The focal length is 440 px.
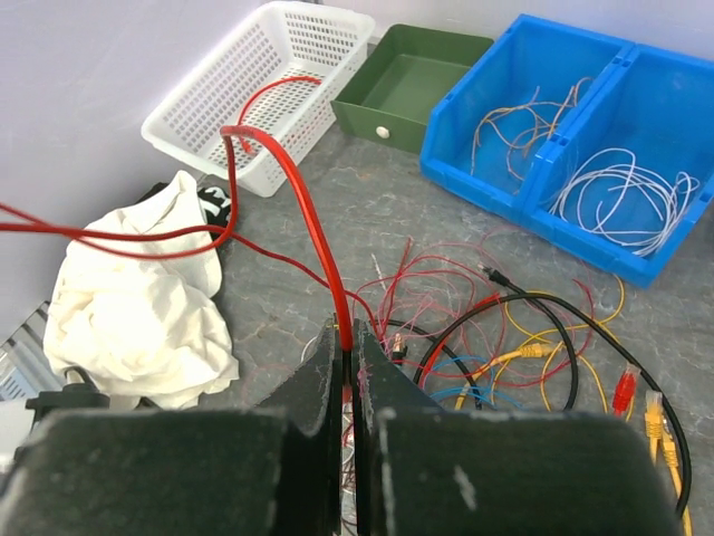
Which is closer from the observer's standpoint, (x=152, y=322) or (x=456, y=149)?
(x=152, y=322)

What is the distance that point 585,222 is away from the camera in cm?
53.7

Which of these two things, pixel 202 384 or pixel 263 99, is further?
pixel 263 99

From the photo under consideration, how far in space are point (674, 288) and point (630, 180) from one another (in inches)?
5.89

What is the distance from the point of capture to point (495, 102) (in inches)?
24.67

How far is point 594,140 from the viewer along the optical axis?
54.3 cm

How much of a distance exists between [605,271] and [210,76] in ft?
2.229

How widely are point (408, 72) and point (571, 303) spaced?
47.4 centimetres

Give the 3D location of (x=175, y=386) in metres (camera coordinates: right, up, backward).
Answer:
(-0.218, -0.143, -0.527)

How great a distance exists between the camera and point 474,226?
1.897 feet

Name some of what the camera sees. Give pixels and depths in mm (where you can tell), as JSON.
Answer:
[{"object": "white basket", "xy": [224, 101], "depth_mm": 775}, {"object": "red cable", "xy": [308, 213]}]

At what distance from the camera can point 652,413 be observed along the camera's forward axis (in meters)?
0.410

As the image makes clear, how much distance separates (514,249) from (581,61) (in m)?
0.261

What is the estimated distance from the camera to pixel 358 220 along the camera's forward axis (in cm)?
62.8

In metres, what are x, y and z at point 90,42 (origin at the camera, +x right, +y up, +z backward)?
(-0.366, 0.313, -0.598)

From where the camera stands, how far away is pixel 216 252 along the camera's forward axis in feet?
2.177

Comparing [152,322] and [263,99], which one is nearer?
[152,322]

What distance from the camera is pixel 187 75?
2.389 ft
